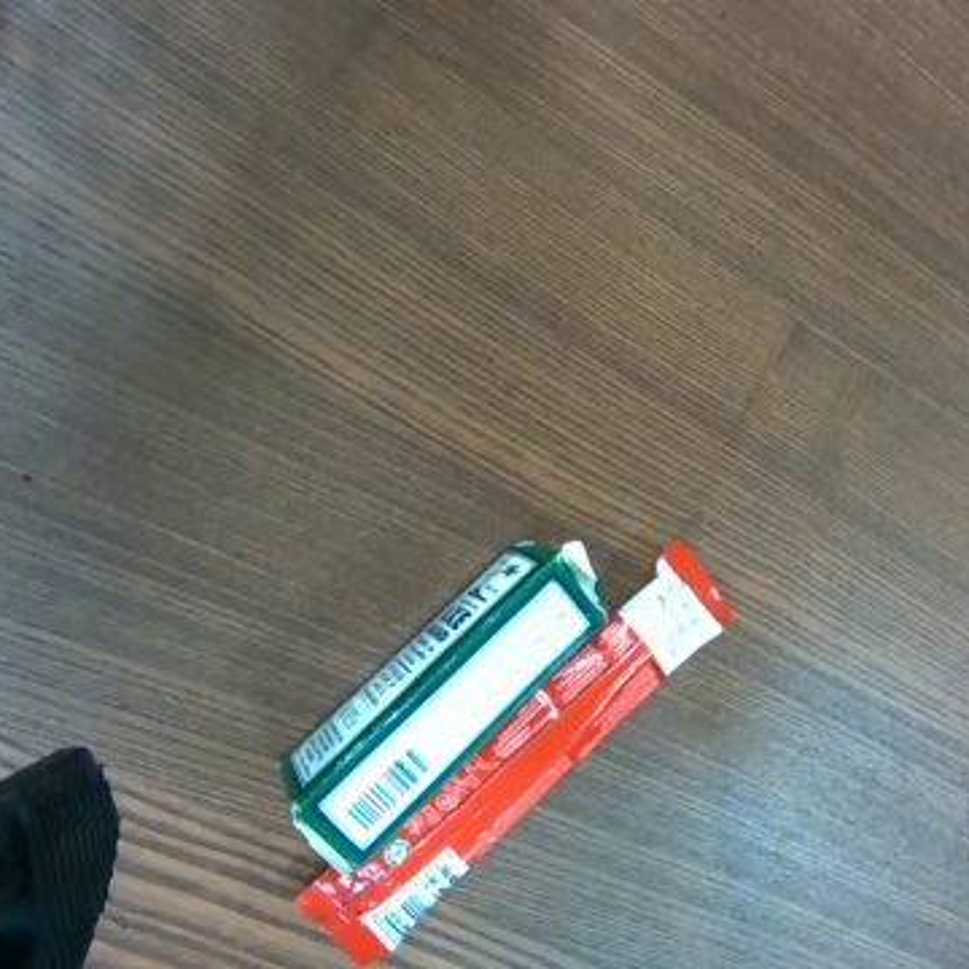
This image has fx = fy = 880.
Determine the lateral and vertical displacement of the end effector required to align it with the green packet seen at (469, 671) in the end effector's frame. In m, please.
Left: 0.02 m, down: 0.07 m
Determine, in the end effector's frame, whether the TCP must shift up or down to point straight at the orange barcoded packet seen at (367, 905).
Down
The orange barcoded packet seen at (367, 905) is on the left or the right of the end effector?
Left
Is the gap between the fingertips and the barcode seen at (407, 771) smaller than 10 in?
Yep
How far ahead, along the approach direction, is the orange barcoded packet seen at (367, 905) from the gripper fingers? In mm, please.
About 98 mm
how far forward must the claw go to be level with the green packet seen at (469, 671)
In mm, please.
About 114 mm
